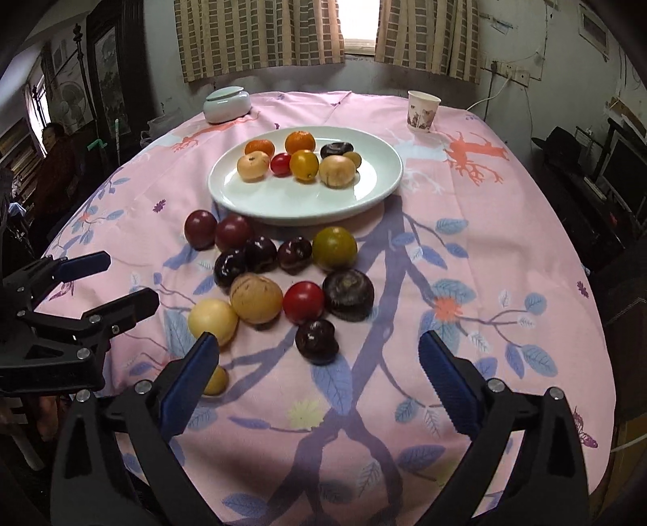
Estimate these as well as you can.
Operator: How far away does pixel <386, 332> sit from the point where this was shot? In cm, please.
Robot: 18.4 cm.
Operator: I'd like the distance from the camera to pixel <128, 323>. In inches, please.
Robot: 4.1 in.
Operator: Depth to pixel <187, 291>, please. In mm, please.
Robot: 214 mm.
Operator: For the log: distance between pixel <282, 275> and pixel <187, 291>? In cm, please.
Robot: 9.5 cm.
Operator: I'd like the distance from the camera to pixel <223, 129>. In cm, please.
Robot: 51.0 cm.
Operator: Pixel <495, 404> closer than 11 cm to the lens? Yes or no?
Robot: Yes.
